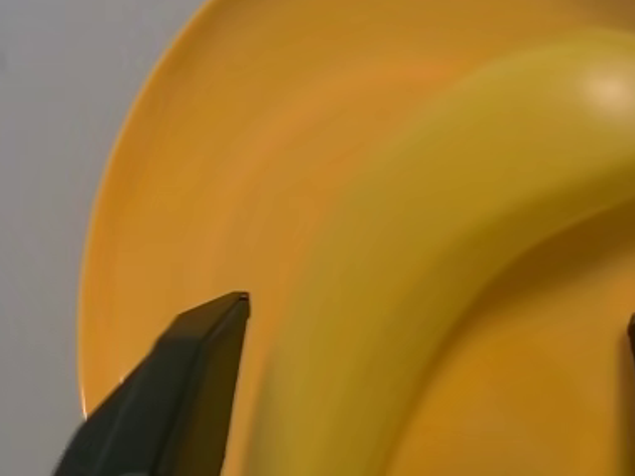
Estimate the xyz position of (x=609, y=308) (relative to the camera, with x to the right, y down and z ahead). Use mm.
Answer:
(55, 13, 120)

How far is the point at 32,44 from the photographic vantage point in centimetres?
26.5

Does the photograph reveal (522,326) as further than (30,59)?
No

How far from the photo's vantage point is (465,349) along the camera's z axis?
5.40 inches

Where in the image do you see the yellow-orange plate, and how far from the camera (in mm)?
(187,172), 188 mm

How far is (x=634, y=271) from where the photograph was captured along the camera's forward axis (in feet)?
0.390

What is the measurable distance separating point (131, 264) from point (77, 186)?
0.165 feet

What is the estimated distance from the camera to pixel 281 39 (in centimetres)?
17.5

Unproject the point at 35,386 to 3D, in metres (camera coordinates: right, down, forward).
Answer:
(-0.097, 0.052, 0.237)

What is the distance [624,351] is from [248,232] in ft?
0.312

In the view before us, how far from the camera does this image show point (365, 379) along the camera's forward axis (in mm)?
124

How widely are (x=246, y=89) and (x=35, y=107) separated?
11.7cm

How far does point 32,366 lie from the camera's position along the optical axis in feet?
0.786

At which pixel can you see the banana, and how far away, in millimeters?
(470,258), 115 millimeters

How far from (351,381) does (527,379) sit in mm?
37

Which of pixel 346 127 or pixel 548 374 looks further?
pixel 346 127

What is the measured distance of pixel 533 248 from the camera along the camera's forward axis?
12.5 cm

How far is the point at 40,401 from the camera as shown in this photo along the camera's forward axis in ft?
0.768

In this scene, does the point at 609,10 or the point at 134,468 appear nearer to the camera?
the point at 134,468
